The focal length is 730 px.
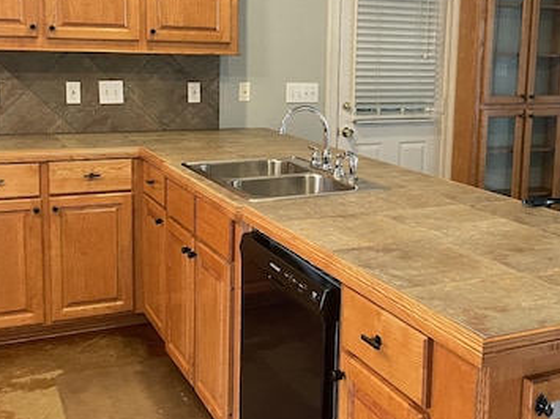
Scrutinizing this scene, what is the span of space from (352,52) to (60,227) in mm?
1971

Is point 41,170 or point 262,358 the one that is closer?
point 262,358

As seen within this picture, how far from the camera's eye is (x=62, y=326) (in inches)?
140

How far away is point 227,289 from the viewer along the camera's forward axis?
91.6 inches

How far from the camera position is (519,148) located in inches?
181

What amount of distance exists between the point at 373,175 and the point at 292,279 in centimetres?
100

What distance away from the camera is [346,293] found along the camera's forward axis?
1.66 metres

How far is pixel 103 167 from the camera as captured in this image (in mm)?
3313

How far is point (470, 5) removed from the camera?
434cm

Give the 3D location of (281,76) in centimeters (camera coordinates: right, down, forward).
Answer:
(1, -76, 414)

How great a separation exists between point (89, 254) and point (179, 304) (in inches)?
28.3

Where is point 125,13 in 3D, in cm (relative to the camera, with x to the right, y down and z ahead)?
(-73, -92, 343)

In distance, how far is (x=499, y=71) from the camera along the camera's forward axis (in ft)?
14.7

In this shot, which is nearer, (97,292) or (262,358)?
(262,358)

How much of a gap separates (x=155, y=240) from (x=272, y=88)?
1.34 meters

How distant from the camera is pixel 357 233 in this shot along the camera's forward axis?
1.88 meters

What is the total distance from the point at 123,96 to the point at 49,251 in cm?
95

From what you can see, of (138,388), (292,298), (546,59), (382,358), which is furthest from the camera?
(546,59)

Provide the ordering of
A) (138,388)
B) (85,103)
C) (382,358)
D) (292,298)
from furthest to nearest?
(85,103) → (138,388) → (292,298) → (382,358)

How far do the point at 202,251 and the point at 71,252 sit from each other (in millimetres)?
1037

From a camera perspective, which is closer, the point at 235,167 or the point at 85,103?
the point at 235,167

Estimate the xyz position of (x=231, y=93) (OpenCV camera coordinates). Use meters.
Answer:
(-0.27, -0.64, 4.03)

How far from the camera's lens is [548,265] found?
5.30ft
